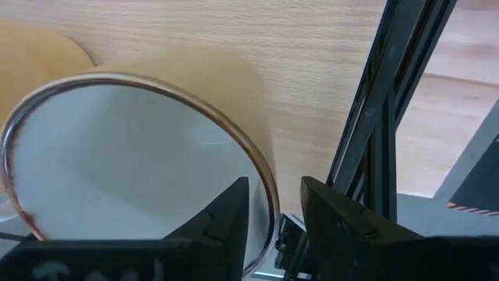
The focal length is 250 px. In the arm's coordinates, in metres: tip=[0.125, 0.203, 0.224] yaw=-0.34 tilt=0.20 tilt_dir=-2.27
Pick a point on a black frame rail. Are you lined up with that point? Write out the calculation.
Black frame rail: pixel (392, 79)
Going straight down, the gripper lands at: (273, 100)
Error right in the image ≈ 0.066 m
Error up in the image ≈ 0.029 m
Image right, in the arm's axes = (cos(yaw), sin(yaw)) = (cos(-0.34), sin(-0.34)) = (0.943, -0.333)
Image up, in the arm's axes = (-sin(yaw), cos(yaw)) = (0.333, 0.943)
Move = error right × image right + error up × image up = 0.066 × (0.943, -0.333) + 0.029 × (0.333, 0.943) = (0.072, 0.005) m
Goal = tip + move = (0.125, 0.203) + (0.072, 0.005) = (0.197, 0.208) m
Distance to move = √(0.072² + 0.005²) = 0.072 m
Lined up (within 0.02 m)? 0.072 ≥ 0.02, so no
